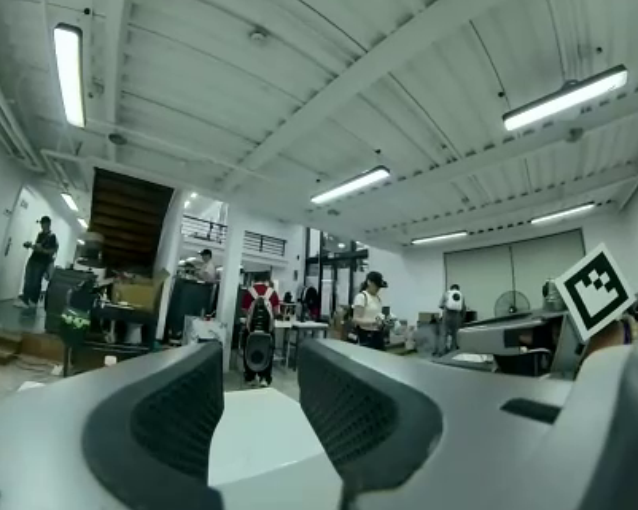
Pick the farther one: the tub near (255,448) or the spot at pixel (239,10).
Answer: The spot at pixel (239,10)
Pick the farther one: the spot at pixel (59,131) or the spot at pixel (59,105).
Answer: The spot at pixel (59,131)
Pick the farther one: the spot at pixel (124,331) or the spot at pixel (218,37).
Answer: The spot at pixel (124,331)
